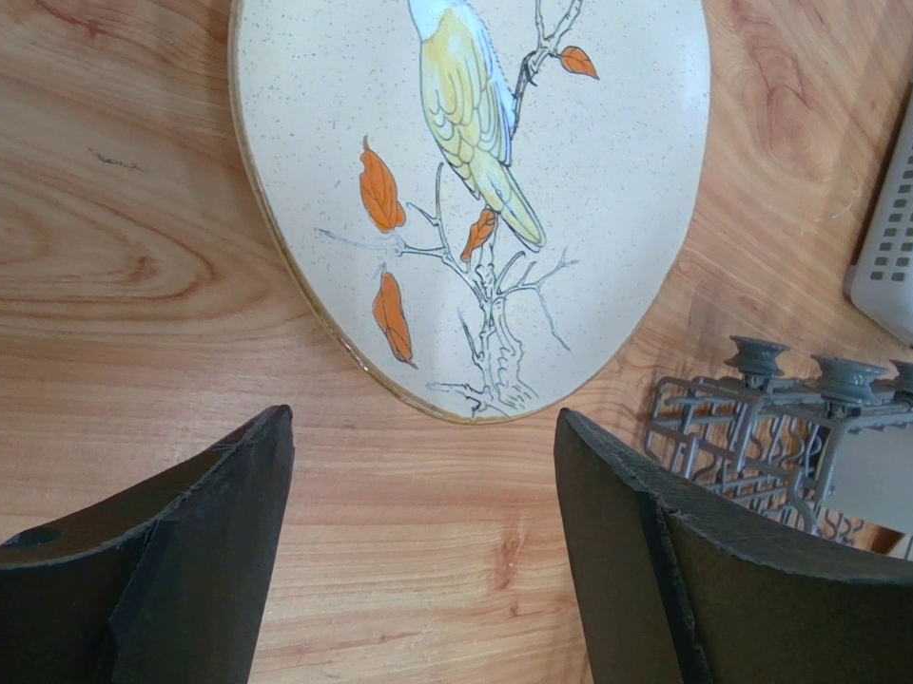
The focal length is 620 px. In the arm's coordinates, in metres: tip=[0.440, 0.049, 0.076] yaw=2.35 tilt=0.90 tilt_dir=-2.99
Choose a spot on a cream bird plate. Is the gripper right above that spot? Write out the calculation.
Cream bird plate: pixel (470, 131)
Going straight down, the gripper lands at: (305, 375)
Error right in the picture ≈ 0.057 m
Error up in the picture ≈ 0.079 m
Picture right, in the arm's axes = (cos(yaw), sin(yaw)) = (cos(2.35), sin(2.35)) = (-0.703, 0.711)
Picture up, in the arm's axes = (-sin(yaw), cos(yaw)) = (-0.711, -0.703)
Move = error right · picture right + error up · picture up = 0.057 · (-0.703, 0.711) + 0.079 · (-0.711, -0.703) = (-0.096, -0.015) m
Target = tip + move = (0.440, 0.049) + (-0.096, -0.015) = (0.344, 0.034) m
Distance to move = √((-0.096)² + (-0.015)²) = 0.097 m
Lined up (within 0.02 m)? 0.097 ≥ 0.02, so no
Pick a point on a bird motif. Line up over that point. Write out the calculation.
Bird motif: pixel (466, 88)
Going straight down, the gripper lands at: (305, 375)
Error right in the picture ≈ 0.055 m
Error up in the picture ≈ 0.092 m
Picture right, in the arm's axes = (cos(yaw), sin(yaw)) = (cos(2.35), sin(2.35)) = (-0.703, 0.711)
Picture up, in the arm's axes = (-sin(yaw), cos(yaw)) = (-0.711, -0.703)
Move = error right · picture right + error up · picture up = 0.055 · (-0.703, 0.711) + 0.092 · (-0.711, -0.703) = (-0.104, -0.026) m
Target = tip + move = (0.440, 0.049) + (-0.104, -0.026) = (0.336, 0.023) m
Distance to move = √((-0.104)² + (-0.026)²) = 0.107 m
Lined up before moving (within 0.02 m)? 0.107 ≥ 0.02, so no
